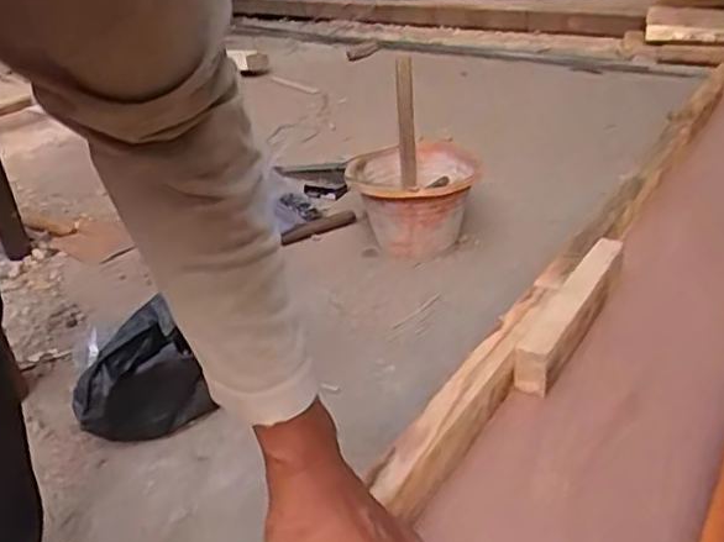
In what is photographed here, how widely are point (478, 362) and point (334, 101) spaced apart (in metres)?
1.750

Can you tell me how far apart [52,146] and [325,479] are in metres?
2.023

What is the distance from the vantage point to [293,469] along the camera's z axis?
17.78 inches

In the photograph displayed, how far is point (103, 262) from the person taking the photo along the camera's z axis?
1442mm

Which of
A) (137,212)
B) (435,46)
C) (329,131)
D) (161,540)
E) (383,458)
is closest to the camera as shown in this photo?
(137,212)

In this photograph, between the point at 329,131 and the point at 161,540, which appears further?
the point at 329,131

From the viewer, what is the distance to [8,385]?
57.5cm

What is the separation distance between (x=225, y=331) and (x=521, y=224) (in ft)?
3.627

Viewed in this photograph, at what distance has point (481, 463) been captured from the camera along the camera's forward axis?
0.730m

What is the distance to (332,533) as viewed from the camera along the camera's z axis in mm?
445

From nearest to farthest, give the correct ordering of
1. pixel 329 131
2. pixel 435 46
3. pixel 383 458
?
pixel 383 458, pixel 329 131, pixel 435 46

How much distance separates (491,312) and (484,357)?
1.647ft

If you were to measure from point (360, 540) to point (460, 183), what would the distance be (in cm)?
96.1

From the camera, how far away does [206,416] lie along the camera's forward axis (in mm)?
988

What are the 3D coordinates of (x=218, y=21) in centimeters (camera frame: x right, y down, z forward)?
(-7.1, -12.4, 36.0)

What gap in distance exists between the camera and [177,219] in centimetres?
40.9

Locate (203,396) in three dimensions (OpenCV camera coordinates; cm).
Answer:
(-22.0, 17.4, 100.5)

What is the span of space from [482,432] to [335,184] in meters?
0.985

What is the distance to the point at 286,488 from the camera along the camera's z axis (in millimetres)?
453

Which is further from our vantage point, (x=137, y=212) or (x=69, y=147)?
(x=69, y=147)

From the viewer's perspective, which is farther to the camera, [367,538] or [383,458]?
[383,458]

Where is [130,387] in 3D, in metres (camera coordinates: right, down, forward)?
(-0.298, 0.150, 0.935)

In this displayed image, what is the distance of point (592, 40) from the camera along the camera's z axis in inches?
97.27
